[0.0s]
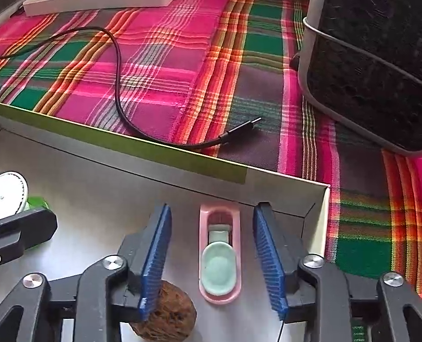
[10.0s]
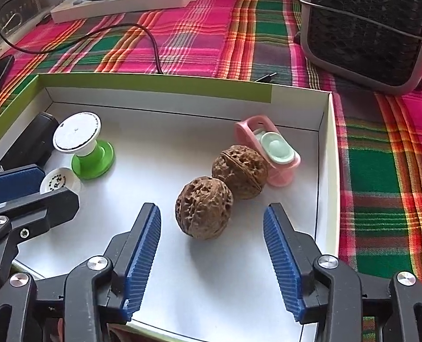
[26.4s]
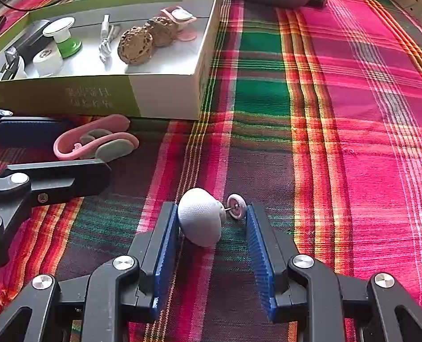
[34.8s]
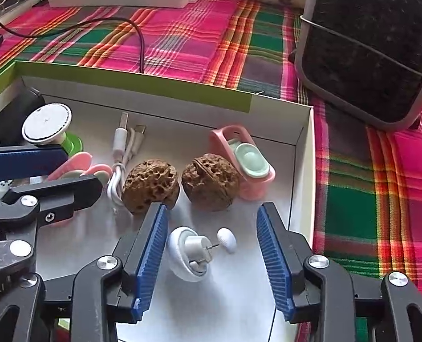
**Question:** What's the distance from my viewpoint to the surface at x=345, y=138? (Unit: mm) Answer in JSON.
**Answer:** {"answer_mm": 189}

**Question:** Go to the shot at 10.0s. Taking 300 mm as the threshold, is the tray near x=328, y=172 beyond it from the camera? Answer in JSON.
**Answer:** {"answer": false}

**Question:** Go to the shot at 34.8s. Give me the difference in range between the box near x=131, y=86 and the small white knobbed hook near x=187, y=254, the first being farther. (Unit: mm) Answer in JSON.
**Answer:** {"answer_mm": 57}

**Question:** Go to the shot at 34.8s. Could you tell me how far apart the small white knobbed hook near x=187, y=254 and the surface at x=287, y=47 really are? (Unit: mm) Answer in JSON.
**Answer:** {"answer_mm": 249}

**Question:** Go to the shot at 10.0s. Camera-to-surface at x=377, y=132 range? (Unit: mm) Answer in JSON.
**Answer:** {"answer_mm": 177}

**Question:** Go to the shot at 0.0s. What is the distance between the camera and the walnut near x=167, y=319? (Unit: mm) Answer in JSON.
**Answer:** {"answer_mm": 96}

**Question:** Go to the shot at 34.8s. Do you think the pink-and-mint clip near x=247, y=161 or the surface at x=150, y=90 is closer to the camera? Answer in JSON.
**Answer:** {"answer": "pink-and-mint clip near x=247, y=161"}

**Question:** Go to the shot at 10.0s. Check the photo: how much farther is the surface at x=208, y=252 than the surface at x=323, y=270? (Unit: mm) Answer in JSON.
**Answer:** {"answer_mm": 63}

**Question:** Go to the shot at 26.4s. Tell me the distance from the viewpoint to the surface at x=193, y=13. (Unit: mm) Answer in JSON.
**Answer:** {"answer_mm": 240}

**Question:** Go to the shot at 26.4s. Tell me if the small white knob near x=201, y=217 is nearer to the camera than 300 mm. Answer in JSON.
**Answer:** {"answer": true}

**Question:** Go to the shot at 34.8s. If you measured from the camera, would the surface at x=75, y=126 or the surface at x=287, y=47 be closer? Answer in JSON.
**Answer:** {"answer": "surface at x=75, y=126"}

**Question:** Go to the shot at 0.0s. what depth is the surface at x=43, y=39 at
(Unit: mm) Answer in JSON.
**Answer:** {"answer_mm": 264}

